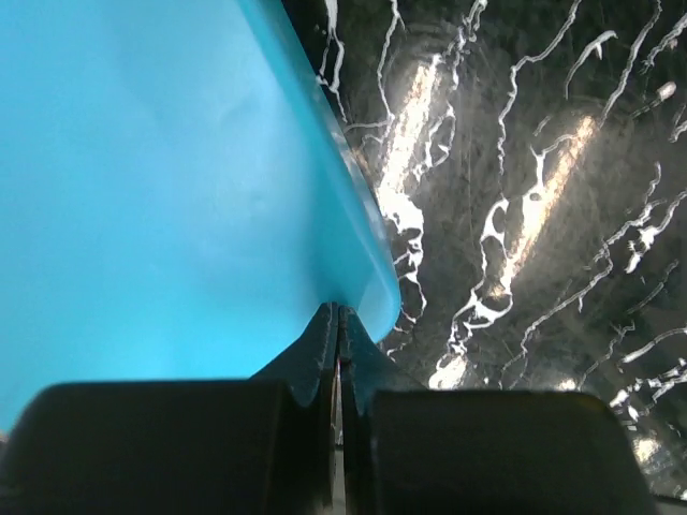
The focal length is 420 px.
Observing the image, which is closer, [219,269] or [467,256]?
[219,269]

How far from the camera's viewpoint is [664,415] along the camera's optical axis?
0.280 meters

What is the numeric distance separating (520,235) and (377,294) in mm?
100

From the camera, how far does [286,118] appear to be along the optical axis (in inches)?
5.76

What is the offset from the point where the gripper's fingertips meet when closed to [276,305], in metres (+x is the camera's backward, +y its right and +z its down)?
(-0.024, -0.026, -0.001)

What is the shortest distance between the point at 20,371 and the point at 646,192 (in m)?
0.315

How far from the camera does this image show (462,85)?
0.174m

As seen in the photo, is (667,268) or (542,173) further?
(667,268)

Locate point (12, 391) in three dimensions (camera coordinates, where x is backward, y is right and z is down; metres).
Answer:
(-0.206, -0.166, 0.065)

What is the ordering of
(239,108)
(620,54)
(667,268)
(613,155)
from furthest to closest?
1. (667,268)
2. (613,155)
3. (620,54)
4. (239,108)

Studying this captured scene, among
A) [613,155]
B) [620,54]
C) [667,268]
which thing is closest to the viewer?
[620,54]

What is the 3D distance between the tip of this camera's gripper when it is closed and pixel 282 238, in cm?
3.8

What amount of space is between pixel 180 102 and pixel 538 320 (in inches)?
8.29

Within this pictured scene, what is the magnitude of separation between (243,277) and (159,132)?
0.064 metres

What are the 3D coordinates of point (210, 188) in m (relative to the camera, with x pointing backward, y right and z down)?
(-0.161, -0.052, -0.028)

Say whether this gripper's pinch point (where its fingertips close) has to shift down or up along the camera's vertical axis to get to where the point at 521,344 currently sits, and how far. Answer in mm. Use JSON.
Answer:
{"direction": "down", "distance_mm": 30}

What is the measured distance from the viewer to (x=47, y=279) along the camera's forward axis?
0.182 metres

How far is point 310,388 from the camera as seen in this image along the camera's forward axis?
0.246 ft

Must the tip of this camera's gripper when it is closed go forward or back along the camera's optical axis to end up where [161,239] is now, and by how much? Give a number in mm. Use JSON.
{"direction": "forward", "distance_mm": 22}

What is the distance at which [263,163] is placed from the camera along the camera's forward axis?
0.505 ft

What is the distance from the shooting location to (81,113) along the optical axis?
0.155m

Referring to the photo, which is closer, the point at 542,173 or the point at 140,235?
the point at 140,235

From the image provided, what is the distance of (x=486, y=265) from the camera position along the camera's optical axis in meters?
0.218

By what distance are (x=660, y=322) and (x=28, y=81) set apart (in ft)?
1.073

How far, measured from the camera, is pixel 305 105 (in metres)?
0.144

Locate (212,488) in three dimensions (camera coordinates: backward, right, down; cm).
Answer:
(-2.9, -0.9, 1.6)
